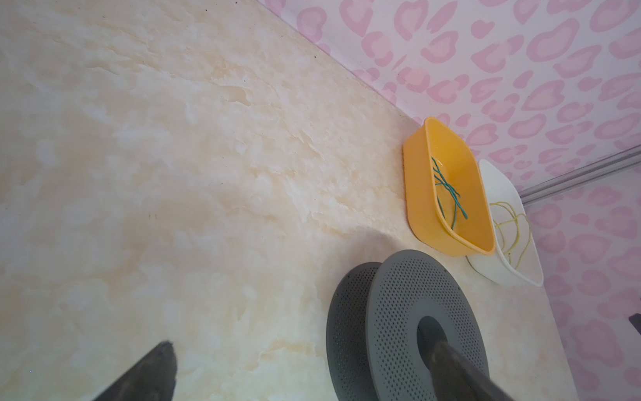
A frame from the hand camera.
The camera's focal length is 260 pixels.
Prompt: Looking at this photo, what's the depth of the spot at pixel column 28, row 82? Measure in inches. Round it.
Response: 9 inches

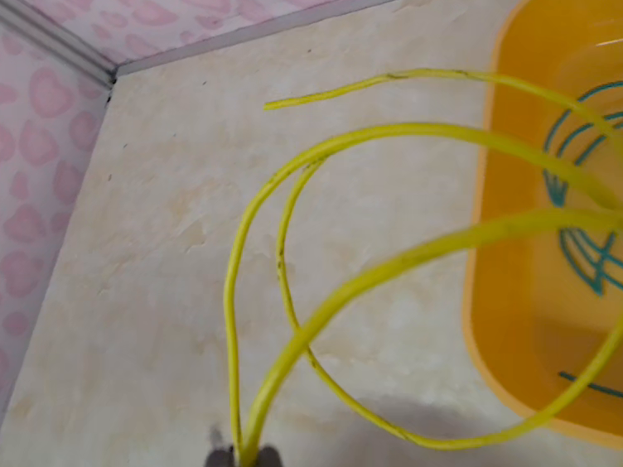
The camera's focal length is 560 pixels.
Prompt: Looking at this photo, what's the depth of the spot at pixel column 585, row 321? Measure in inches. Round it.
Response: 14 inches

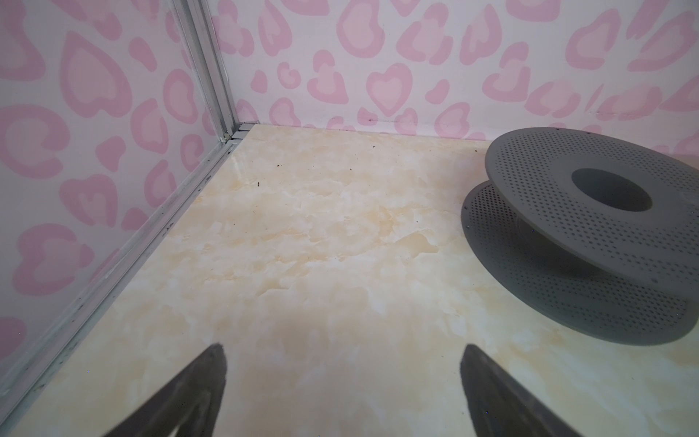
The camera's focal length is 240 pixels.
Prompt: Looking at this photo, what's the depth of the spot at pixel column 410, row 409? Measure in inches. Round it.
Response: 6 inches

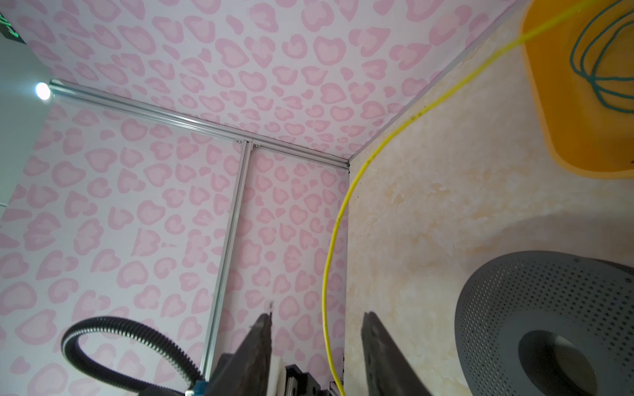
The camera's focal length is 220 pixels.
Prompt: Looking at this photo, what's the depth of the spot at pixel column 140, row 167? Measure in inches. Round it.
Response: 27 inches

